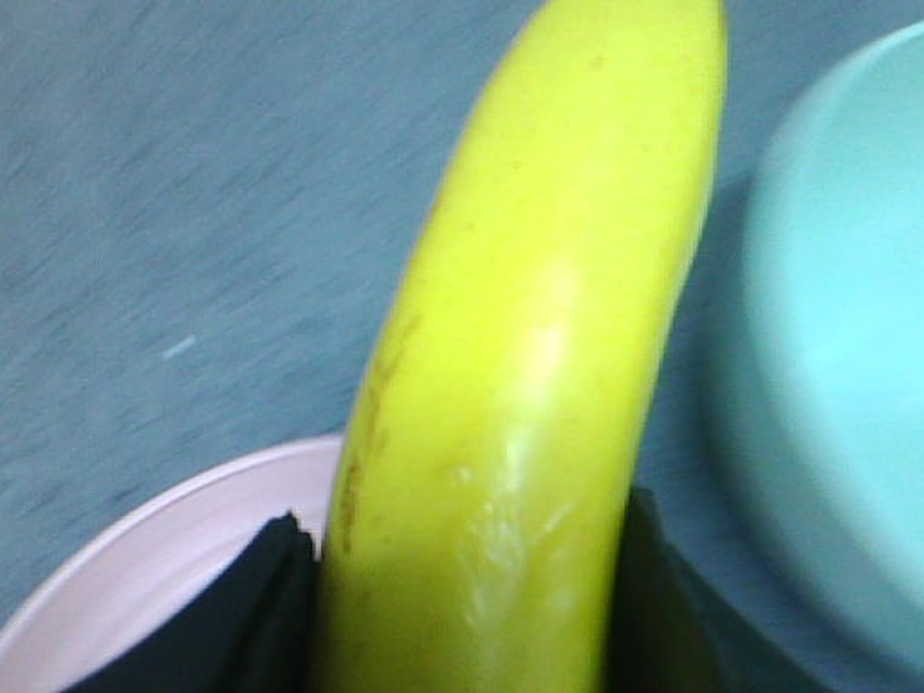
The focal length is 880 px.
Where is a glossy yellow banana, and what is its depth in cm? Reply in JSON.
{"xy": [491, 437], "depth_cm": 10.1}
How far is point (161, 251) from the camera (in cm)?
28.8
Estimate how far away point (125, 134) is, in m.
0.306
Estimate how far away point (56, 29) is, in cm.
32.0
